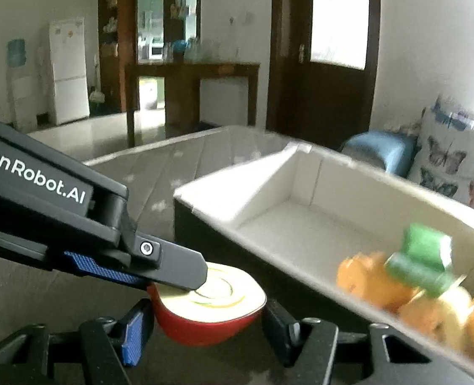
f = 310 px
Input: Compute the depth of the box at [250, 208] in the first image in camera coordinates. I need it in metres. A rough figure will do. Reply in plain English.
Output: Roughly 0.3 m.
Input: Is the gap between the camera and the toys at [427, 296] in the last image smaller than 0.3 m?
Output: yes
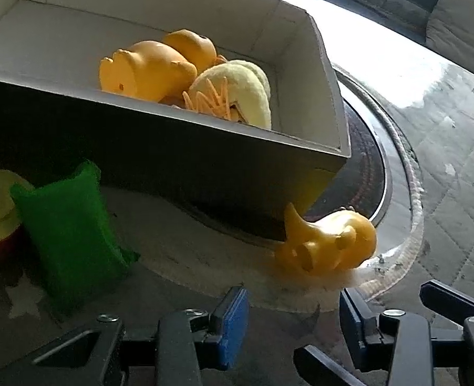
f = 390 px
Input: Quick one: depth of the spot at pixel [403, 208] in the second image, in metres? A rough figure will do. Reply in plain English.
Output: Estimated at 0.3 m.
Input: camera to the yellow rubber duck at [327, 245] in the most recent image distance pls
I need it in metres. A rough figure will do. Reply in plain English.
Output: It's about 0.2 m away.
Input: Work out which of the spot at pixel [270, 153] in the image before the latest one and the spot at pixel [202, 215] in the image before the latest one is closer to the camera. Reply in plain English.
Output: The closer one is the spot at pixel [202, 215] in the image before the latest one.
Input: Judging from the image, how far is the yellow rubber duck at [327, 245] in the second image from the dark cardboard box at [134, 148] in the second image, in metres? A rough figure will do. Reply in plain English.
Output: The distance is about 0.1 m.
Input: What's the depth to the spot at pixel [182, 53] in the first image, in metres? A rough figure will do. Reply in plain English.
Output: I'd estimate 2.6 m.
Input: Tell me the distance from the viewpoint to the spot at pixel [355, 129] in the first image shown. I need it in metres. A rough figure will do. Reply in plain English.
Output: It's roughly 2.1 m from the lens.
